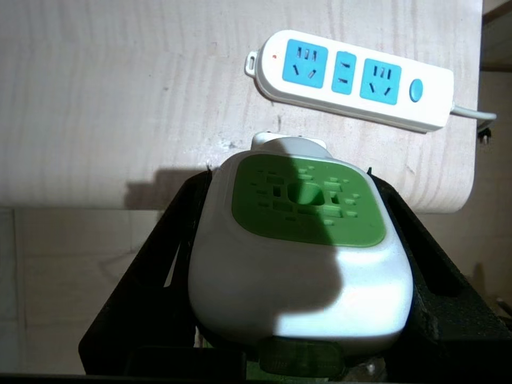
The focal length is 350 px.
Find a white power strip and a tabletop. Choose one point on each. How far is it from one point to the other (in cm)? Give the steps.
White power strip: pixel (349, 79), depth ~ 27.5 cm
Tabletop: pixel (74, 106), depth ~ 26.8 cm
Offset in the image plane ~ 21.8 cm
Depth offset = 27.5 - 26.8 = 0.7 cm
Straight-line distance = sqrt(offset in the image plane**2 + depth offset**2) = sqrt(21.8**2 + 0.7**2) = 21.8 cm
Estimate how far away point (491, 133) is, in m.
1.129
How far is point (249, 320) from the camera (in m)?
0.065
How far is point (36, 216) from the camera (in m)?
0.964
